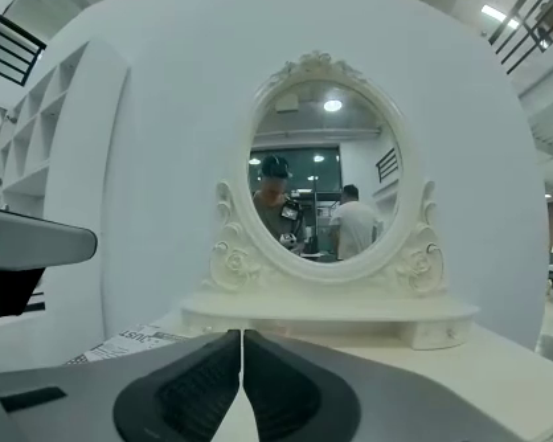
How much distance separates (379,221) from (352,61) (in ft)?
1.78

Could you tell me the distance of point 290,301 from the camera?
0.49m

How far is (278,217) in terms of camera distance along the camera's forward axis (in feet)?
1.91

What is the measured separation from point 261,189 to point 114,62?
978mm

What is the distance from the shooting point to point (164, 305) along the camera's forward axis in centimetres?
57.8

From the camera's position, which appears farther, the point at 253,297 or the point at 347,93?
the point at 347,93

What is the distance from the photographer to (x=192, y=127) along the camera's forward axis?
633 millimetres

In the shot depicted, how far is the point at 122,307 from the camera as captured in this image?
23.00 inches

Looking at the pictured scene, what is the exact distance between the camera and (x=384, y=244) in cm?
50.9

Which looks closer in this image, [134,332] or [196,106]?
[134,332]

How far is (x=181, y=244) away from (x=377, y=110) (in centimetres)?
76.7

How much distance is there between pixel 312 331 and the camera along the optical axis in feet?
1.47

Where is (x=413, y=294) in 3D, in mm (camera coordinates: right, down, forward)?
(381, 193, 489)

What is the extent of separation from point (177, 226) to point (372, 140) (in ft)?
2.24

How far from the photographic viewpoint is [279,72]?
0.58 meters

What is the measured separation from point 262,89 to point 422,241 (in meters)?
0.65

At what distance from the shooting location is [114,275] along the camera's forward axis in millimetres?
600

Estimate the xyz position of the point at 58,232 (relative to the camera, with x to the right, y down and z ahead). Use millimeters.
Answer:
(-141, 6, 84)

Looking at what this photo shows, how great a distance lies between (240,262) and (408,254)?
453 mm

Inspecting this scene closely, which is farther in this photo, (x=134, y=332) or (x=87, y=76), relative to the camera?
(x=87, y=76)

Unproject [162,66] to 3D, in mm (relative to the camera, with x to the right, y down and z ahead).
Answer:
(-487, -719, 688)
